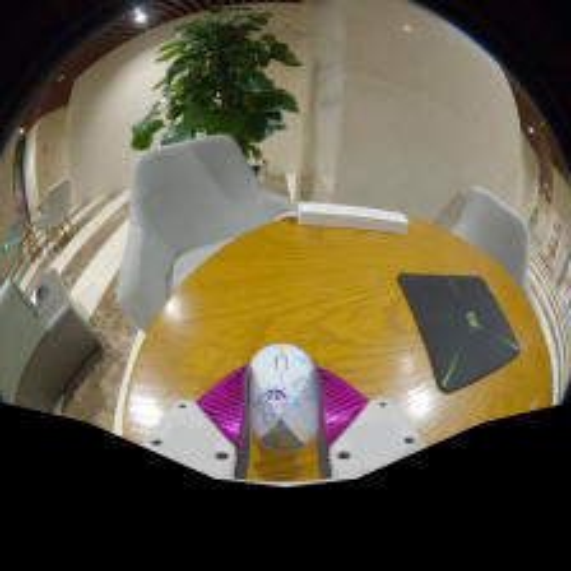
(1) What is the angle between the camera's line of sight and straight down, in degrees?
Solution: 46
